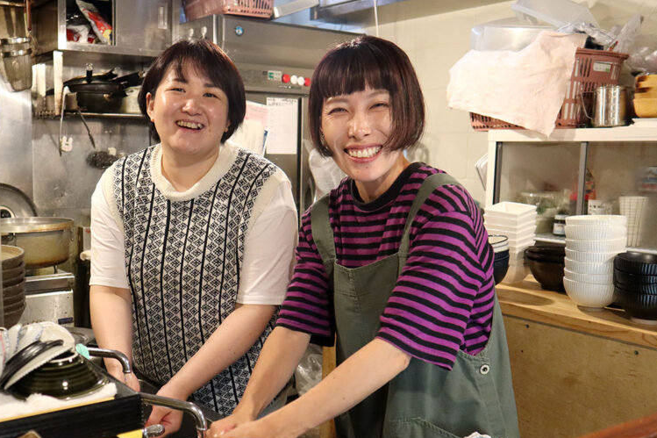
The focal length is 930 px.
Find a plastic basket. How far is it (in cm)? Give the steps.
Location: (573, 94)
Opposite edges: (474, 128), (627, 56)
Apparent size = √((627 - 474)² + (128 - 56)²) = 169 px
Real size ≈ 44.0 cm
Depth = focal length · real size / apparent size = 930 · 44.0 / 169 = 242.1 cm
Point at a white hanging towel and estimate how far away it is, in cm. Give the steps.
Location: (517, 81)
Opposite edges: (447, 97), (573, 65)
Apparent size = √((573 - 447)² + (97 - 65)²) = 130 px
Real size ≈ 34.7 cm
Depth = focal length · real size / apparent size = 930 · 34.7 / 130 = 248.2 cm
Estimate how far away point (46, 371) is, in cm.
125.2
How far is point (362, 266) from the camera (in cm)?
152.6
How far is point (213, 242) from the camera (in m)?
1.729
